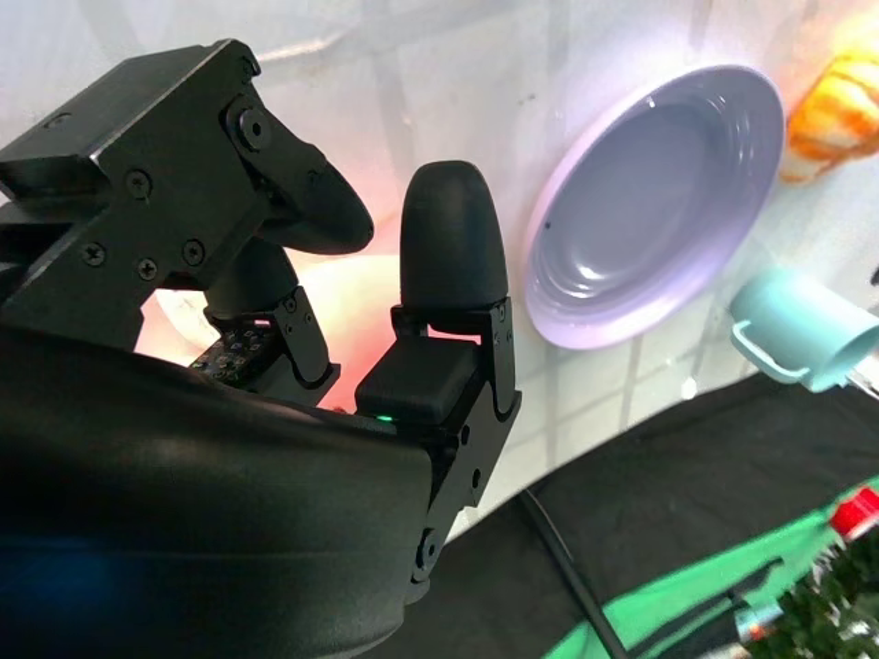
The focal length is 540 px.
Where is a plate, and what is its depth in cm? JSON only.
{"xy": [661, 207], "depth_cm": 36.3}
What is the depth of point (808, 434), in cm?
85.9
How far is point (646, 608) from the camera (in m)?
0.774
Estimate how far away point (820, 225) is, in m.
0.478
